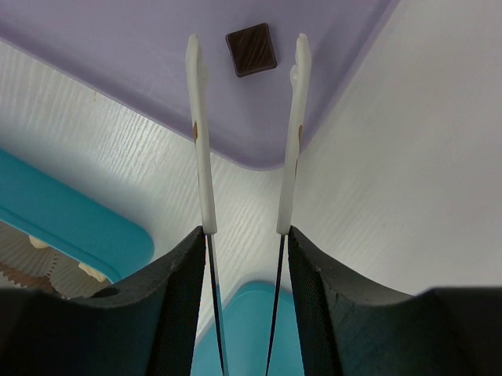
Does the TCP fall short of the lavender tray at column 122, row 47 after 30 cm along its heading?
no
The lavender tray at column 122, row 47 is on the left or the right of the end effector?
left
